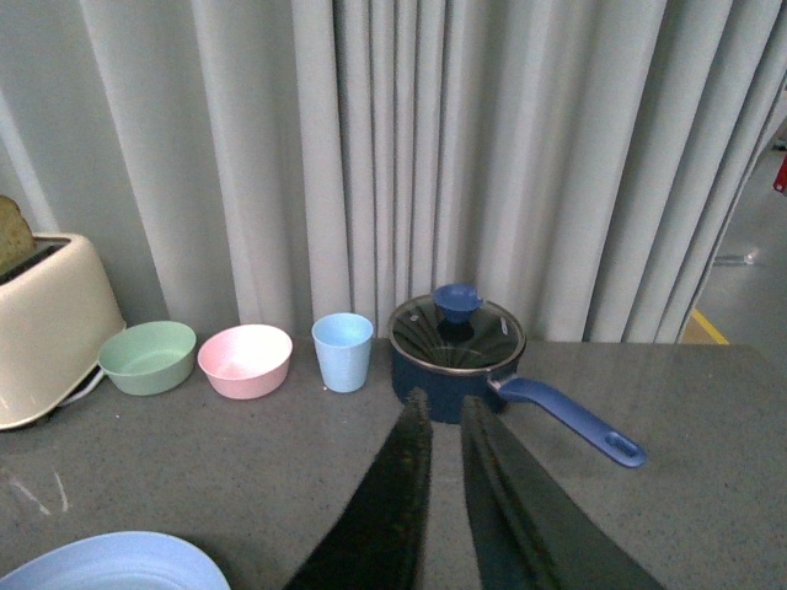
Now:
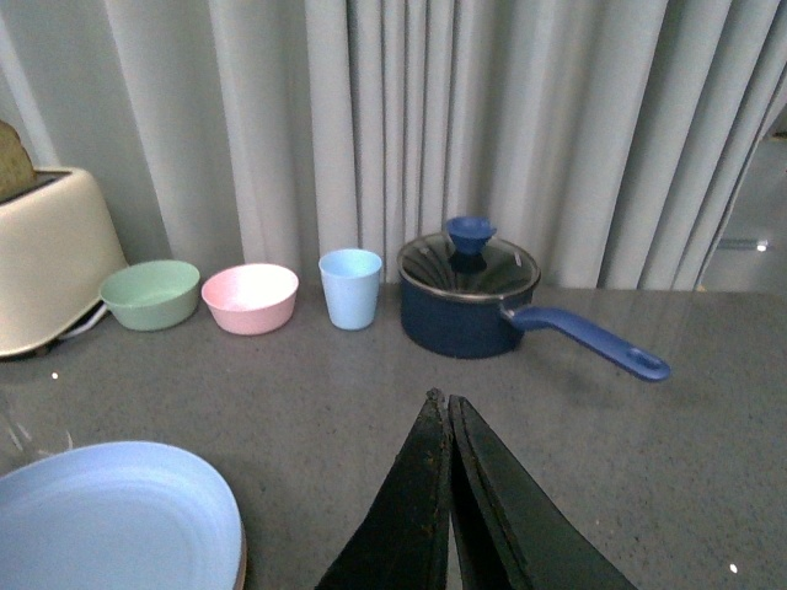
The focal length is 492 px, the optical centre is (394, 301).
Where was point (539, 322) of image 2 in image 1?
[523, 398]
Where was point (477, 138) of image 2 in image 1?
[465, 204]
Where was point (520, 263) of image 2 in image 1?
[507, 331]
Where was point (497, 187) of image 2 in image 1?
[484, 248]
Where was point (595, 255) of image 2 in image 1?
[580, 311]
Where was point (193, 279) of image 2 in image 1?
[189, 342]
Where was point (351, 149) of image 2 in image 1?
[342, 216]
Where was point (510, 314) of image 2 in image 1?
[497, 385]
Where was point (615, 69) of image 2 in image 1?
[595, 143]
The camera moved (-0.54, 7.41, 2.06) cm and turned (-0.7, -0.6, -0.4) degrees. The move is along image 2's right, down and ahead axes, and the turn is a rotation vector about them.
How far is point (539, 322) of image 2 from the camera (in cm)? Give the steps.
Match in image 1: (523, 398)
Lens distortion: small
Corrected for the turn = (523, 398) rotated by (0.7, 0.6, 0.4) degrees = (528, 393)
Disparity in y = 393 - 322 = 71 px
Pixels from centre = 393 - 301 = 92 px
Depth = (focal length × move down - pixels from centre × move ahead) / disparity = (492 × 7.41 - 92 × 2.06) / 71 = (3645.72 - 189.52) / 71 = 3456.2 / 71 = 48.7 cm
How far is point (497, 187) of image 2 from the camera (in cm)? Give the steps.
Match in image 1: (484, 248)
Lens distortion: small
Corrected for the turn = (484, 248) rotated by (0.7, 0.6, 0.4) degrees = (490, 242)
Disparity in y = 242 - 187 = 55 px
Pixels from centre = 242 - 301 = -59 px
Depth = (focal length × move down - pixels from centre × move ahead) / disparity = (492 × 7.41 - (-59) × 2.06) / 55 = (3645.72 - (-121.54)) / 55 = 3767.26 / 55 = 68.5 cm
